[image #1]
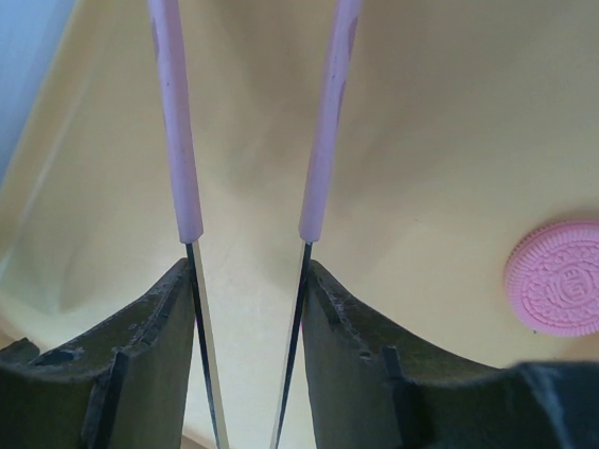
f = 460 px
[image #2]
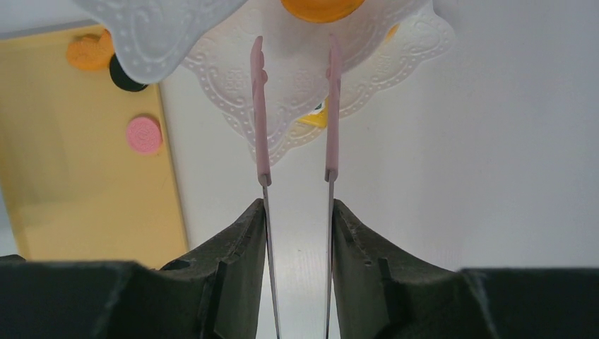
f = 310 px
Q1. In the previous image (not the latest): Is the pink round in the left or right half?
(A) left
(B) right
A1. (B) right

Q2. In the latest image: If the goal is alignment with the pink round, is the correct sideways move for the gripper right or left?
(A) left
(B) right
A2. (A) left

